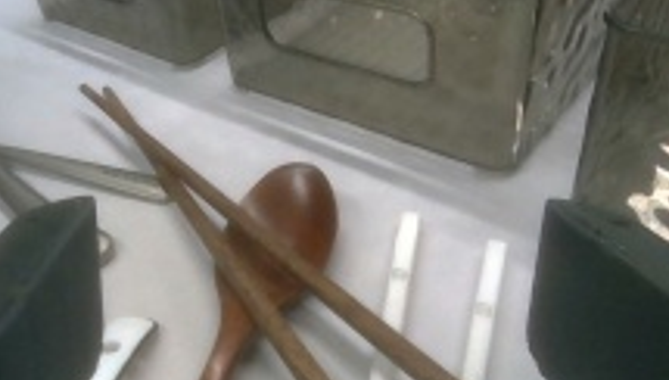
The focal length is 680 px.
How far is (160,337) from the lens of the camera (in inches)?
8.70

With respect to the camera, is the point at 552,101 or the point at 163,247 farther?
the point at 552,101

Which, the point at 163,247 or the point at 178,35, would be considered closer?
the point at 163,247

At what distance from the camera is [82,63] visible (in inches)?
14.81

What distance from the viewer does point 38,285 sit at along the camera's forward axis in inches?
2.79

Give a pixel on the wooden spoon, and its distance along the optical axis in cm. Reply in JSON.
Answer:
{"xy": [259, 272], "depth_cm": 22.7}

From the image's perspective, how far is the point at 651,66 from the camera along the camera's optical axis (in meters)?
0.201

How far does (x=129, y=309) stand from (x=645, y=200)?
17.4 centimetres

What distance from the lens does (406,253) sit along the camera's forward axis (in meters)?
0.240

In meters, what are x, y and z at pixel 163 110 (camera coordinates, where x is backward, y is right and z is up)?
(-0.331, -0.086, 0.040)

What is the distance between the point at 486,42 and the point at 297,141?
0.321ft

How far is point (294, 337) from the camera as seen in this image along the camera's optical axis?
195mm

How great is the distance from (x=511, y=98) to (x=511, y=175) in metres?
0.037

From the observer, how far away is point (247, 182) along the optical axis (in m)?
0.282

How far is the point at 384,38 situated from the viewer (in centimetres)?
28.8

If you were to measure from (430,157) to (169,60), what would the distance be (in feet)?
0.526

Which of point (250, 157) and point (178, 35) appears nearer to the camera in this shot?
point (250, 157)

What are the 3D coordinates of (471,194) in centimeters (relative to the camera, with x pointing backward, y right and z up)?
(-26.8, 5.1, -0.2)
